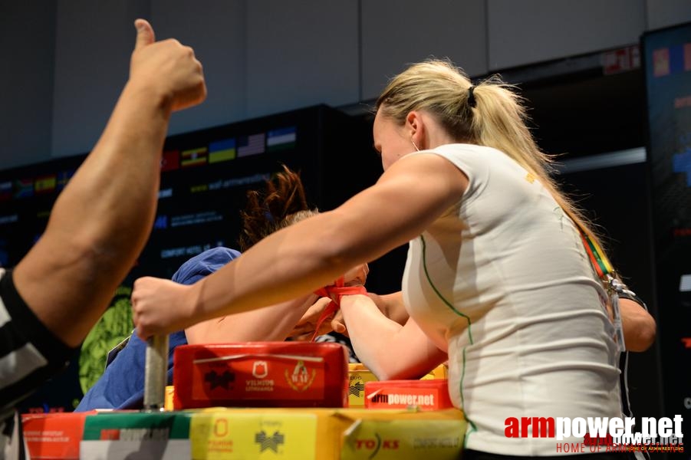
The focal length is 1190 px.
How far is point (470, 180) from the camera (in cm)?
166.8
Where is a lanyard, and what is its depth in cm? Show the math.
Location: (607, 280)
Edges: (579, 228), (625, 350)
Span in pixels = √((625 − 579)² + (350 − 228)²) = 130 px
Real span ≈ 20.0 cm
Distance = focal length × real span / span in pixels = 1190 × 20.0 / 130 = 183.1 cm
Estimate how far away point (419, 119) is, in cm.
200.3
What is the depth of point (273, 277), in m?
1.535
